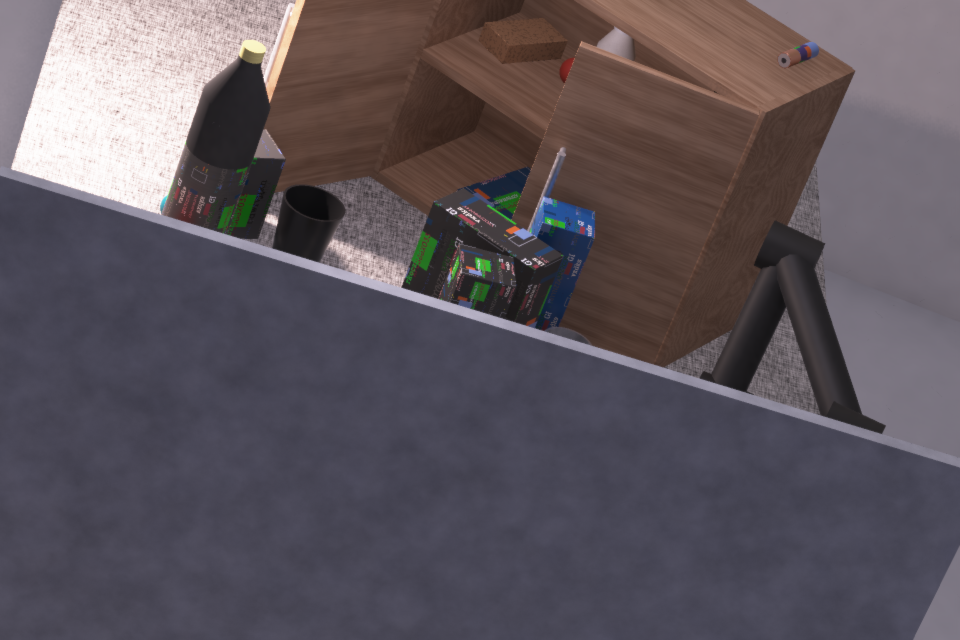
(1) So how far away from us is the bottle at (221, 144) in this picture? Answer in m. No need to be exact.
Solution: 4.6 m
(2) Estimate depth: pixel (578, 335). Answer in m. No need to be exact.
Solution: 4.7 m
(3) distance the bottle at (221, 144) and the battery at (798, 55)
Answer in m. No need to be exact.
Solution: 0.8 m
(4) From the camera, how far is the battery at (798, 55)? Answer in m. No need to be exact.
Solution: 4.8 m
(5) Let me know the depth of the cup at (307, 221). Answer in m. No need to be exact.
Solution: 4.7 m
(6) what is distance of pixel (668, 331) to the camera
Answer in m. No need to be exact.
Solution: 4.8 m
(7) is the box at (522, 40) closer than 3 m to the camera
(yes/no)
Solution: no
(8) How far back from the lens is pixel (891, 144)? Answer in m. No need to be exact.
Solution: 7.0 m
